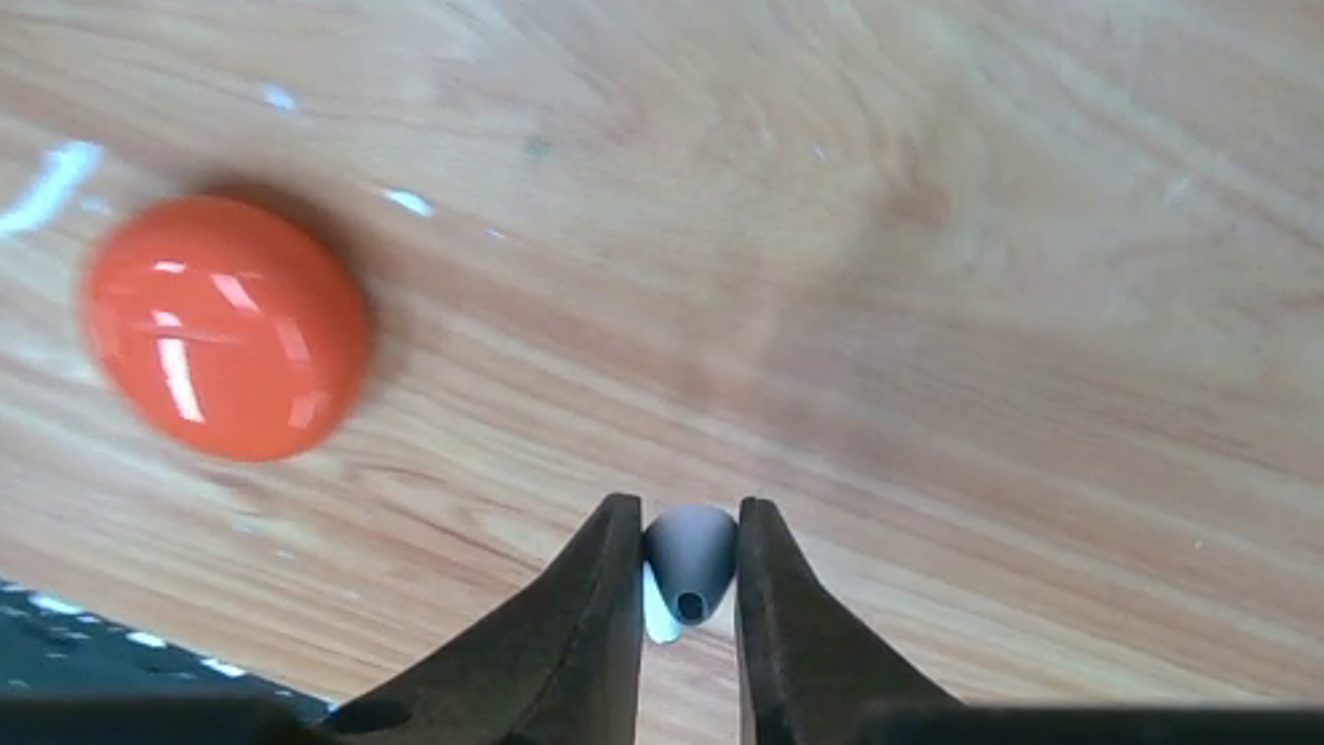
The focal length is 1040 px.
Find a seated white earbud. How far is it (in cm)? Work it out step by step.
Pixel: (695, 538)
Endpoints: (690, 506), (690, 626)
Size in the image = 626 − 506 = 120 px
Real size ≈ 1.6 cm
Distance from the camera = focal length × real size ÷ size in the image = 1040 × 1.6 ÷ 120 = 13.9 cm
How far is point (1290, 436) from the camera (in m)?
0.175
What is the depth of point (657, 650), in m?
0.223
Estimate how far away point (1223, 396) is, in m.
0.173
